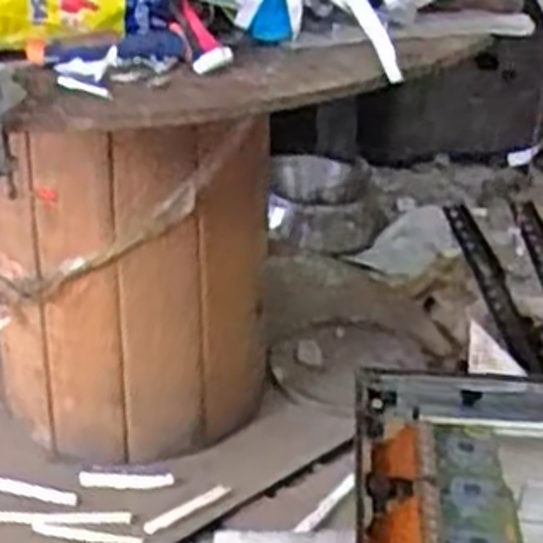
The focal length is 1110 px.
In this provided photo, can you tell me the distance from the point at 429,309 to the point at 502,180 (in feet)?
1.517

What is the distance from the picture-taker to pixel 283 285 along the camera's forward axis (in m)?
1.440

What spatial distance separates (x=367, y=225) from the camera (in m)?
1.584

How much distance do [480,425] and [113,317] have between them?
44.7 centimetres

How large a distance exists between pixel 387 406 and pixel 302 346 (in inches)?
25.07

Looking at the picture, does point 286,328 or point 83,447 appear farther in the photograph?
point 286,328

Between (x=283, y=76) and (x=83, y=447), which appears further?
(x=83, y=447)

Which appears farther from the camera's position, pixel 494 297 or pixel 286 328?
pixel 286 328

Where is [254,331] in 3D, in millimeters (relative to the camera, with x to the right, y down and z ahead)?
(-18, 60, 1126)

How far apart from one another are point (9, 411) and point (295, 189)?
687 mm

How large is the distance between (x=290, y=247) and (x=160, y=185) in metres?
0.565

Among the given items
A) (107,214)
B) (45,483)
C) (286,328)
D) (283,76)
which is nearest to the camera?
(283,76)

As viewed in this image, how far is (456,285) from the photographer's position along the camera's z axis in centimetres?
142.1

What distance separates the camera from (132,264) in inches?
39.98

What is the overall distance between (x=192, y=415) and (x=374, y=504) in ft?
1.793

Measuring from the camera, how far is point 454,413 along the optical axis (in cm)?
71.3

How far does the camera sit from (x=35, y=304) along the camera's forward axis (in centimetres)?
107.4

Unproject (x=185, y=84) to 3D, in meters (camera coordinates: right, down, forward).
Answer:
(-0.061, -0.133, 0.782)

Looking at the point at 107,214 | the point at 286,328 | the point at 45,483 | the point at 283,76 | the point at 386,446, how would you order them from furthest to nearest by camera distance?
the point at 286,328, the point at 45,483, the point at 107,214, the point at 283,76, the point at 386,446

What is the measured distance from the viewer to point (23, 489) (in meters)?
1.097

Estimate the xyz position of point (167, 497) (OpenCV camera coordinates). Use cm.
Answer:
(-10.5, 22.6, 111.4)

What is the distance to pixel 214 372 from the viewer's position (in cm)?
113.0

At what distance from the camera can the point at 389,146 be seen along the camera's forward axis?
1.876 m
